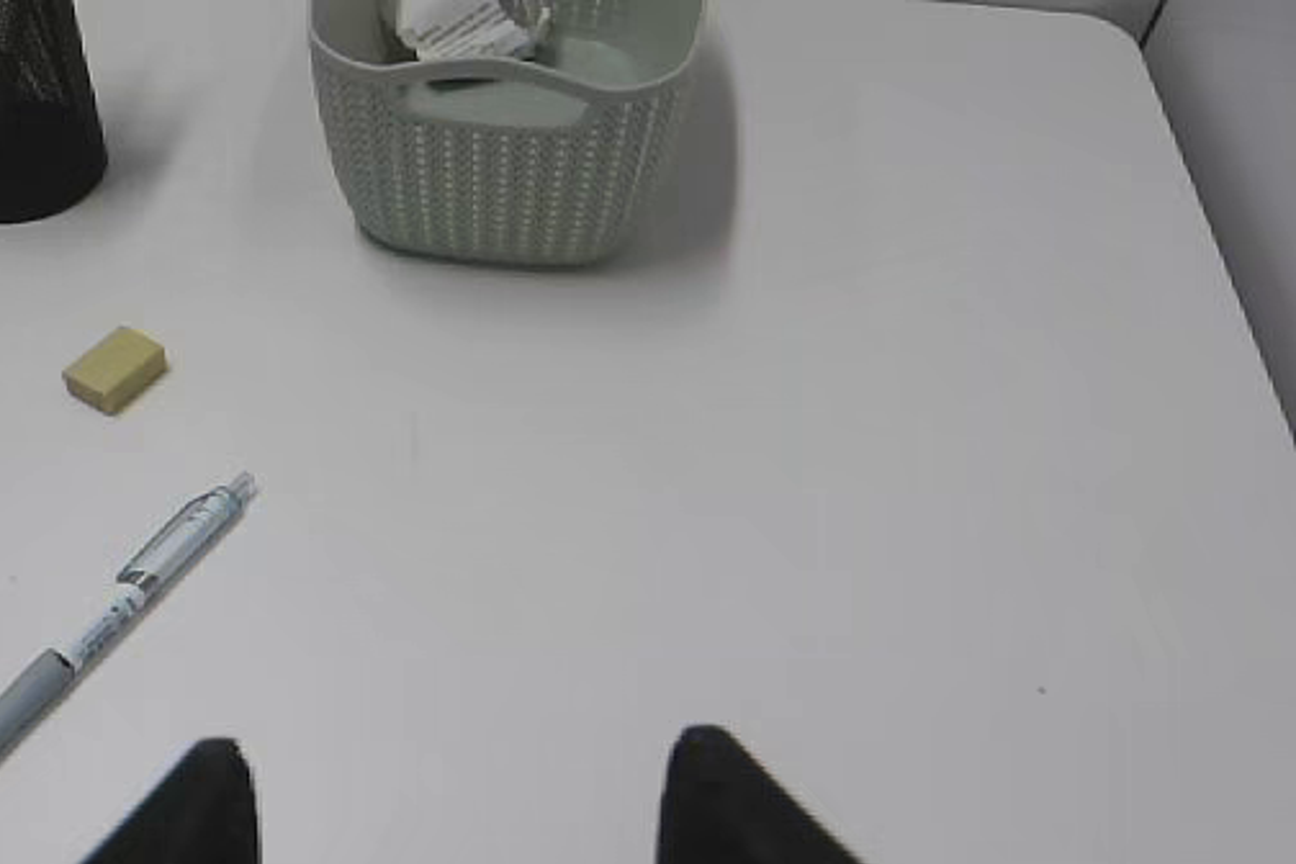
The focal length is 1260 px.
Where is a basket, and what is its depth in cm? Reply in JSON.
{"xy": [469, 160], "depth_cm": 47.2}
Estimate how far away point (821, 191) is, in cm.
55.2
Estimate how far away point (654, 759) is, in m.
0.38
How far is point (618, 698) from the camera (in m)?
0.40
